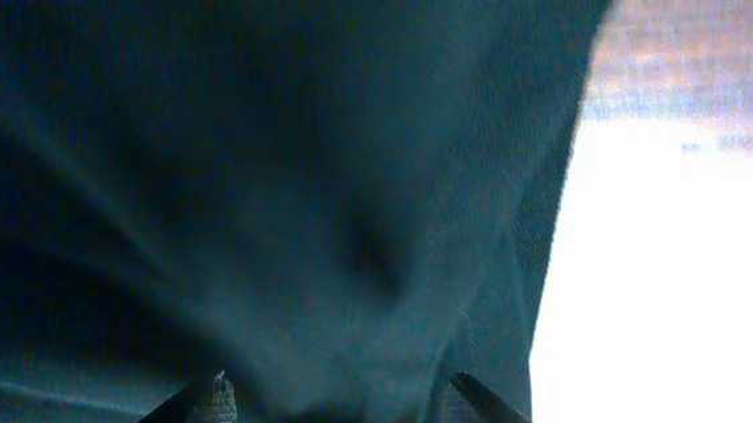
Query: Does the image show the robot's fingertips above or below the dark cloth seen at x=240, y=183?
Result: below
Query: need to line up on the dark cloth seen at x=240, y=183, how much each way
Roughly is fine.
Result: left: 25 mm; up: 38 mm
